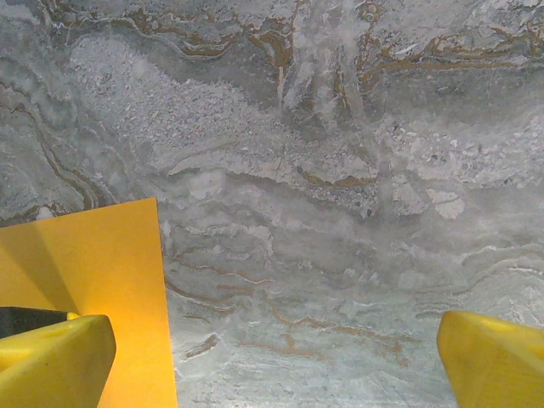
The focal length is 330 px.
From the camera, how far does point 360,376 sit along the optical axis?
0.519 feet

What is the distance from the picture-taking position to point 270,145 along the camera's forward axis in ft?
0.591

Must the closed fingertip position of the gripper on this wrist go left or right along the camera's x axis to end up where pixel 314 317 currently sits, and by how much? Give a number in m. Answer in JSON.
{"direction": "right", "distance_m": 0.020}

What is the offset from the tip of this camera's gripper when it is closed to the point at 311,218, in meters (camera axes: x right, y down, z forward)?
(0.019, -0.028, 0.077)

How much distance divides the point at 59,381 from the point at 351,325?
0.408 ft

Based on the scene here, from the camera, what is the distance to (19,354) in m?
0.071

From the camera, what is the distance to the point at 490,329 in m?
0.077

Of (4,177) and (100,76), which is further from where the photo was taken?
(4,177)

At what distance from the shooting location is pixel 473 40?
0.149 meters

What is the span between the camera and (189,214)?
0.195 metres

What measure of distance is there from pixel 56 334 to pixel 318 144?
0.135 meters

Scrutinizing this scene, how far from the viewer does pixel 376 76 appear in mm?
163

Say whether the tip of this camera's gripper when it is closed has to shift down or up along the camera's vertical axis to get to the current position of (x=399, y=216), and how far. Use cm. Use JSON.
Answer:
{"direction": "up", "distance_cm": 3.0}

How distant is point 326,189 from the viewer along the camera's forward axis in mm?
169

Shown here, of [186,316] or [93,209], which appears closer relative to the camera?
[186,316]

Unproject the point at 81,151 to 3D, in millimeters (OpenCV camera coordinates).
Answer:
(-132, -36, 227)

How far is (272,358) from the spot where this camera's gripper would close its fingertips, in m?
0.092

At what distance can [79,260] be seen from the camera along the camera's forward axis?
22.3 cm

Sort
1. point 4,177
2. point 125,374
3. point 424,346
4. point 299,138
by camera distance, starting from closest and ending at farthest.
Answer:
point 424,346, point 299,138, point 125,374, point 4,177

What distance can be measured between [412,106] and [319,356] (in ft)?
0.428

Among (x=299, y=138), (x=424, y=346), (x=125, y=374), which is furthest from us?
(x=125, y=374)

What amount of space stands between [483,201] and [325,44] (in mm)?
109

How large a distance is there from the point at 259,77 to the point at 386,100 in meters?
0.070

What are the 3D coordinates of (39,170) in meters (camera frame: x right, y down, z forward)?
(-0.170, -0.025, 0.240)

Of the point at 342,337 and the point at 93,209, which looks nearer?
the point at 342,337

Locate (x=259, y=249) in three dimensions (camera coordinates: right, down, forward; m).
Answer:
(-0.007, 0.024, 0.179)

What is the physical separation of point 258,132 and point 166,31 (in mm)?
95
